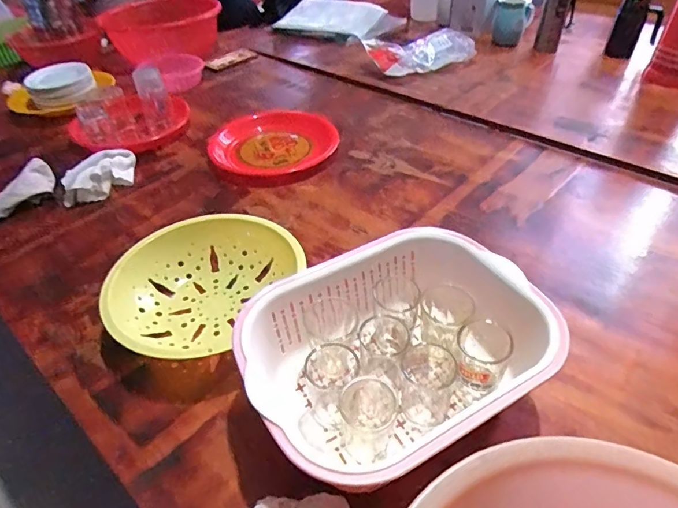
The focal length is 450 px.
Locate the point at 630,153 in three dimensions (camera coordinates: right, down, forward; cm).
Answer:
(58.8, -20.2, 91.0)

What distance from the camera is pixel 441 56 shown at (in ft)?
3.95

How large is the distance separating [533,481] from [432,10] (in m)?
1.55

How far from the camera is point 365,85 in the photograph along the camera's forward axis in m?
1.17

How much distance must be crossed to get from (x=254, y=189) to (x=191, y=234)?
7.87 inches

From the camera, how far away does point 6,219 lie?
80.5 centimetres

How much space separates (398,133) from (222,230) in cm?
48.8

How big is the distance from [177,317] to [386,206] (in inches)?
15.46

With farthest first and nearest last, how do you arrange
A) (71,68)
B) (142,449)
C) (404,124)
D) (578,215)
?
1. (71,68)
2. (404,124)
3. (578,215)
4. (142,449)

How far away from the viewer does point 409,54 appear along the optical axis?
1208 mm

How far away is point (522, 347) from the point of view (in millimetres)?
470

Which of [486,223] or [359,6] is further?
[359,6]

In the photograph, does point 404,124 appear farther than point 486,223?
Yes

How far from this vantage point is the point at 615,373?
20.68 inches

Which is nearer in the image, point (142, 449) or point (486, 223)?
point (142, 449)

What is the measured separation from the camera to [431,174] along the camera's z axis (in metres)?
0.86

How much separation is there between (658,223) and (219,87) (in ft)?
3.56

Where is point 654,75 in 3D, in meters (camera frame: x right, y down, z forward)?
(0.755, -0.427, 1.082)

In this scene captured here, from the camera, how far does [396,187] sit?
0.84 m

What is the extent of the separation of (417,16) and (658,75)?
785 millimetres

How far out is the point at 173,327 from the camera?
1.998 feet

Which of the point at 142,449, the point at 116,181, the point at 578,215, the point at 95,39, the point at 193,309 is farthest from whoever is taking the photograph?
the point at 95,39

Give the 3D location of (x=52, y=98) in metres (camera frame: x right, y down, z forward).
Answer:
(-0.716, -0.389, 1.127)
